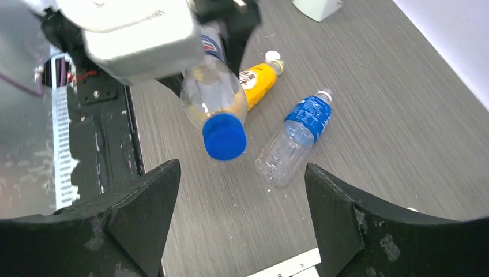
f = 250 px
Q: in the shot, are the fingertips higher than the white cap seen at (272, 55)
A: No.
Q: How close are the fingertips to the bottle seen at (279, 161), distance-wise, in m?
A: Something like 0.239 m.
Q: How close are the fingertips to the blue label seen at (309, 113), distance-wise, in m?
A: Something like 0.303 m.
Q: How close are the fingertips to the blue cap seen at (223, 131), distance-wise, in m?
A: Something like 0.033 m.
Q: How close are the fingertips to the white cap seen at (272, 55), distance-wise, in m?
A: Something like 0.435 m.
